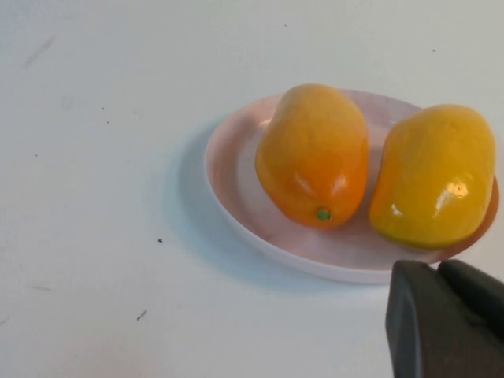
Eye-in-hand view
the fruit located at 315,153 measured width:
6.7 cm
